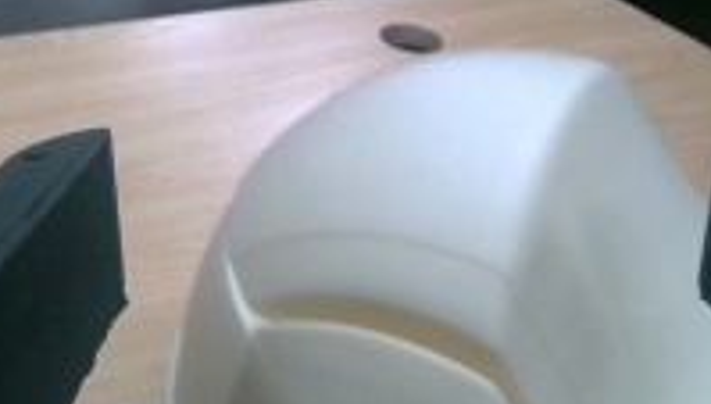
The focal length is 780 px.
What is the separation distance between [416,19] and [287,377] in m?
0.536

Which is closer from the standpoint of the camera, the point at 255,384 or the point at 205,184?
the point at 255,384

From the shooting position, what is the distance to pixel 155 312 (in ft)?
1.124

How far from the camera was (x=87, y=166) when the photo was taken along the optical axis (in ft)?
0.288

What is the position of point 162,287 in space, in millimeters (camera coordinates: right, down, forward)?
(-88, 38, 354)

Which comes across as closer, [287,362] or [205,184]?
[287,362]

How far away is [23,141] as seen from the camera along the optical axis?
0.422 meters

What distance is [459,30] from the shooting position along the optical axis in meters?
0.616

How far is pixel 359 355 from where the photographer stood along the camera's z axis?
11.3 cm

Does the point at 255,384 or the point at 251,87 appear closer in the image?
the point at 255,384

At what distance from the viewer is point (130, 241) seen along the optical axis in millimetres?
374

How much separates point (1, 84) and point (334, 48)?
0.743 ft

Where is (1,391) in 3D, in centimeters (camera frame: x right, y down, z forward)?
(-3.2, 1.7, 7.0)

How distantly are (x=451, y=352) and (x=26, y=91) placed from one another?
1.386 ft

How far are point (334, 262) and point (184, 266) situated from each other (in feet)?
0.853

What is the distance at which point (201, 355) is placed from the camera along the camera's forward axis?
0.136 meters

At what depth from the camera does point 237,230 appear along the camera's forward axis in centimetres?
13.7

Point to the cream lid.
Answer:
(505, 305)
